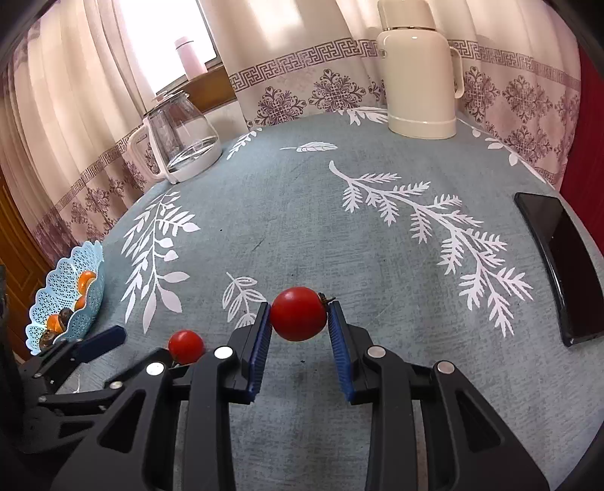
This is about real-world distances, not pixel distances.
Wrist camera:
[INFO] spatial distance the point at 461,213 to the point at 328,98: 0.484 metres.
[INFO] range to the point at 328,98: 0.498 metres.
[INFO] the point at 461,213 or the point at 277,340 in front: The point at 277,340.
[INFO] sensor-to-point at 388,250 distance: 0.173 metres.
[INFO] camera range to the point at 351,344: 0.080 metres.
[INFO] the point at 292,308 range from camera: 0.109 metres.
